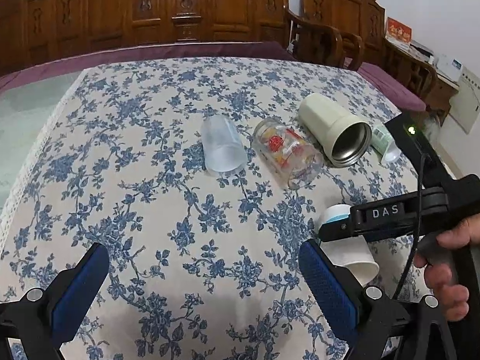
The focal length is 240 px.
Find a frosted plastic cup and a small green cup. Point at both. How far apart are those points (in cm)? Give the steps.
Frosted plastic cup: at (222, 149), depth ≈ 33.6 cm
Small green cup: at (385, 144), depth ≈ 35.9 cm
Gap across the image ≈ 32.3 cm
Depth gap = 35.9 − 33.6 = 2.3 cm
Total distance = √(gap across the image² + depth gap²) = √(32.3² + 2.3²) = 32.4 cm
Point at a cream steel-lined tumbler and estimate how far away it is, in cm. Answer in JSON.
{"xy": [337, 130], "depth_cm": 31.9}
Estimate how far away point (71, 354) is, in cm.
16.8
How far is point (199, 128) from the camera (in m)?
0.422
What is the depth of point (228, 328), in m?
0.203
